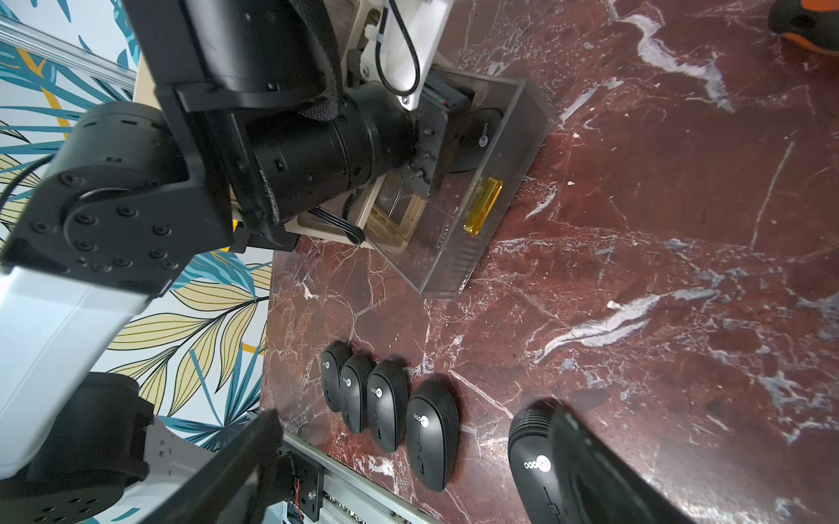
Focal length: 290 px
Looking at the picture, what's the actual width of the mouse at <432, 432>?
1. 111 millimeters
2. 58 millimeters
2. 58 millimeters
